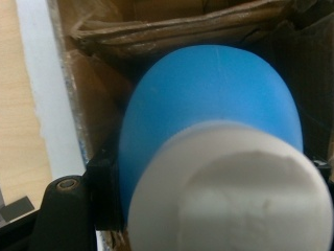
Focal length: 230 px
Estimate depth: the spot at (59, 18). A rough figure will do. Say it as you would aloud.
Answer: eighty-four millimetres
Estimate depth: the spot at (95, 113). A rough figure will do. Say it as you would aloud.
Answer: one hundred millimetres
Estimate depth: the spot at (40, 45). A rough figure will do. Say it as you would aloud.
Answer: two hundred fifty-nine millimetres
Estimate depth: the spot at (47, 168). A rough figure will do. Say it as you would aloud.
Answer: two hundred ninety-two millimetres
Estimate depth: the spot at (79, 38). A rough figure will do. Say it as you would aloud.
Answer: ninety-one millimetres
